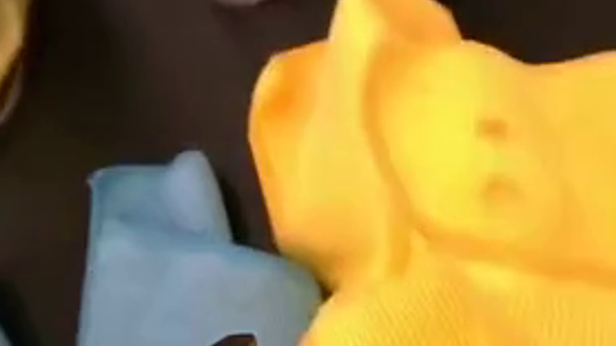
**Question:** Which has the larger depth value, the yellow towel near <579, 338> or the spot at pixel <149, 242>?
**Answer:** the spot at pixel <149, 242>

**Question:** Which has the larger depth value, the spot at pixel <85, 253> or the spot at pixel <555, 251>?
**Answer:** the spot at pixel <85, 253>

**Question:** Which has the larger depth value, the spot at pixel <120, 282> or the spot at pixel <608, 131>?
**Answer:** the spot at pixel <120, 282>

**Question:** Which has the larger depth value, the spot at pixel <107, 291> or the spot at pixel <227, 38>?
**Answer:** the spot at pixel <227, 38>

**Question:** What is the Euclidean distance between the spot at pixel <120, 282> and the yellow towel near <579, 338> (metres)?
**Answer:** 0.159 m

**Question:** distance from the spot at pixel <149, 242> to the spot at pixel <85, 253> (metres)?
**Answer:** 0.050 m

